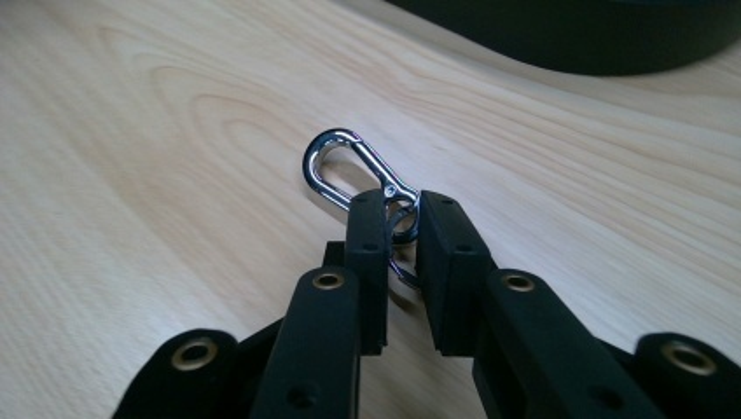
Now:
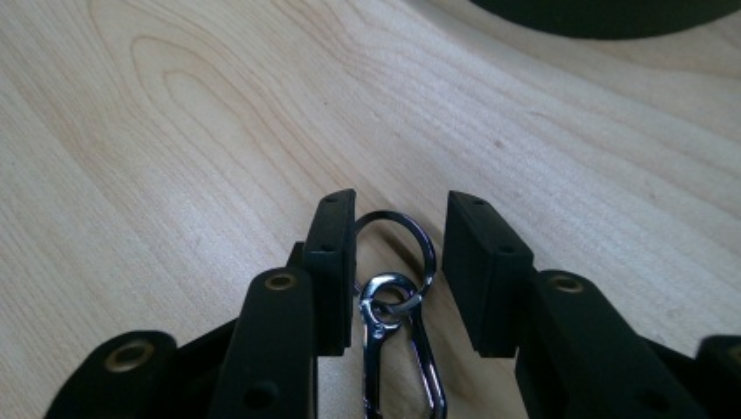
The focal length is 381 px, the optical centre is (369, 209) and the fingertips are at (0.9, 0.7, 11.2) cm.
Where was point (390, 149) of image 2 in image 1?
[458, 173]
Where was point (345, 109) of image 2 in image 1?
[407, 142]
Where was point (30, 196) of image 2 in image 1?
[74, 243]
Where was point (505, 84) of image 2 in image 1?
[553, 114]
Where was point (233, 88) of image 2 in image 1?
[294, 131]
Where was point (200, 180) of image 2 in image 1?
[263, 214]
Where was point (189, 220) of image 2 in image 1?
[253, 254]
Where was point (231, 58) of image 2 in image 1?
[291, 107]
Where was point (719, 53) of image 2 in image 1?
[729, 81]
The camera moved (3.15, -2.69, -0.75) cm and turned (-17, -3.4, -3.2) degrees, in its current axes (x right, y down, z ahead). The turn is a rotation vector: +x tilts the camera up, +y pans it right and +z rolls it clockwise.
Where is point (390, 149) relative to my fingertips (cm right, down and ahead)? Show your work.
Match in image 1: (458, 173)
Lens distortion: small
With the camera's turn undone = (458, 173) rotated by (17, 3.4, 3.2) degrees = (495, 57)
Shift in x = 495 - 390 = 105 px
Pixels from centre = 495 - 369 = 126 px
Depth = (focal length * move right - pixels from centre * move ahead) / shift = (381 * 3.15 - 126 * (-0.75)) / 105 = (1200.15 - (-94.5)) / 105 = 1294.65 / 105 = 12.3 cm
Right of the camera = (x - centre x) * depth / focal length = (390 - 369) * 12.3 / 381 = 0.7 cm
Down from the camera = (y - centre y) * depth / focal length = (149 - 209) * 12.3 / 381 = -1.9 cm
From the fingertips = (right, down, depth) - fingertips = (0.7, -1.9, 12.3) - (0.9, 0.7, 11.2) = (-0.2, -2.6, 1.1) cm
Between the fingers? no
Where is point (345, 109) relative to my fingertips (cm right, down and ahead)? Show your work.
Match in image 1: (407, 142)
Lens distortion: small
With the camera's turn undone = (407, 142) rotated by (17, 3.4, 3.2) degrees = (443, 17)
Shift in x = 443 - 345 = 98 px
Pixels from centre = 443 - 369 = 74 px
Depth = (focal length * move right - pixels from centre * move ahead) / shift = (381 * 3.15 - 74 * (-0.75)) / 98 = (1200.15 - (-55.5)) / 98 = 1255.65 / 98 = 12.8 cm
Right of the camera = (x - centre x) * depth / focal length = (345 - 369) * 12.8 / 381 = -0.8 cm
Down from the camera = (y - centre y) * depth / focal length = (109 - 209) * 12.8 / 381 = -3.4 cm
From the fingertips = (right, down, depth) - fingertips = (-0.8, -3.4, 12.8) - (0.9, 0.7, 11.2) = (-1.7, -4.1, 1.6) cm
Between the fingers? no
